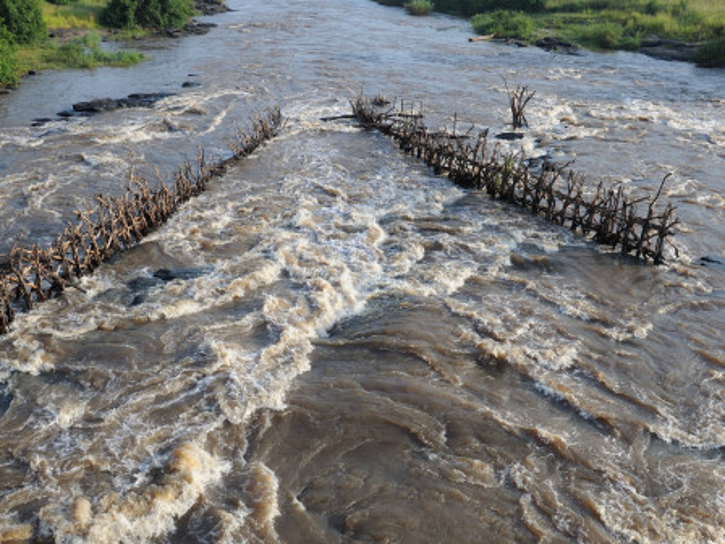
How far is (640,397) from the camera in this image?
9.32 meters

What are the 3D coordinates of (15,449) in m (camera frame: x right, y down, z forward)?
(-4.21, 2.15, 7.75)

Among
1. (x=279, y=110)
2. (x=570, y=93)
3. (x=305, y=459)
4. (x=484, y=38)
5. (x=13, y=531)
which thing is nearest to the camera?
(x=13, y=531)

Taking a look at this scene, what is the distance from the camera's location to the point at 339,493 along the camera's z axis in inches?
294

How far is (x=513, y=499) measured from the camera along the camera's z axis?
7493 mm

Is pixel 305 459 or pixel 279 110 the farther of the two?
pixel 279 110

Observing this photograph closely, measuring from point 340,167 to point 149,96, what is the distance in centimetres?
1126

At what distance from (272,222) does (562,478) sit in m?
8.83

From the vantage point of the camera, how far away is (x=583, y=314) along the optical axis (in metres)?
11.3

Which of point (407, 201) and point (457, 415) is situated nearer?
point (457, 415)

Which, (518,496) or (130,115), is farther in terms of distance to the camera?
(130,115)

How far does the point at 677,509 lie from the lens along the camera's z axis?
745cm

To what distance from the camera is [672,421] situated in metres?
8.87

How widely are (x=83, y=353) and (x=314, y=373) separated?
352 centimetres

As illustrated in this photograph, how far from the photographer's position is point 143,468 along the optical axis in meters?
7.54

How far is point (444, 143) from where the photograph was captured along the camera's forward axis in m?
20.0

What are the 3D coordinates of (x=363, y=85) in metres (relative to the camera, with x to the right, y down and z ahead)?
(0.01, -8.06, 28.43)

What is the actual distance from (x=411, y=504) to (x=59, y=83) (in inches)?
1041

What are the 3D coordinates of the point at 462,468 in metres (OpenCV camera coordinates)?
(1.17, 2.33, 7.88)

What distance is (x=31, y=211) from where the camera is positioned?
48.2 feet

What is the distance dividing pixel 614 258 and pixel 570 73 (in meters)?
21.5

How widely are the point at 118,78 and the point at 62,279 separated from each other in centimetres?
2082

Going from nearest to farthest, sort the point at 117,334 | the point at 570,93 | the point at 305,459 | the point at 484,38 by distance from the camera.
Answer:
the point at 305,459, the point at 117,334, the point at 570,93, the point at 484,38
